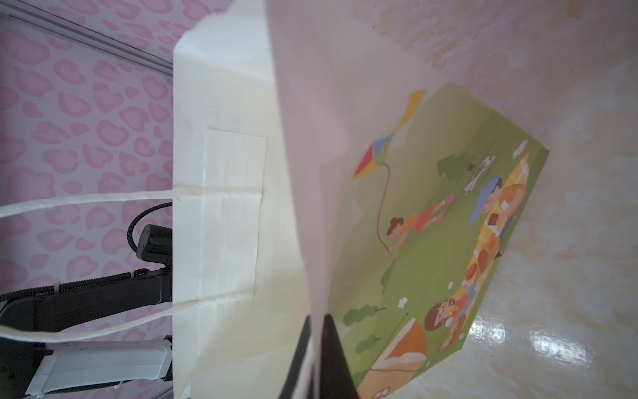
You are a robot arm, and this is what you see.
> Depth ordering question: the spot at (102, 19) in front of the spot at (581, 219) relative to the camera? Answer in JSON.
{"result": false}
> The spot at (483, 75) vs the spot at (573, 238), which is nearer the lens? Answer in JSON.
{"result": "spot at (573, 238)"}
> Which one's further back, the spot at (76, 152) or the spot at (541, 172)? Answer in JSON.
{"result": "spot at (76, 152)"}
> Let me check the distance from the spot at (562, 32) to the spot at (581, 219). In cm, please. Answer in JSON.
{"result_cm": 16.9}
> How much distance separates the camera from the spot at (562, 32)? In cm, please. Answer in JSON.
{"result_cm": 21.4}
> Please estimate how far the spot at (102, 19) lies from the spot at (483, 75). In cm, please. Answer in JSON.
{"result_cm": 85.5}
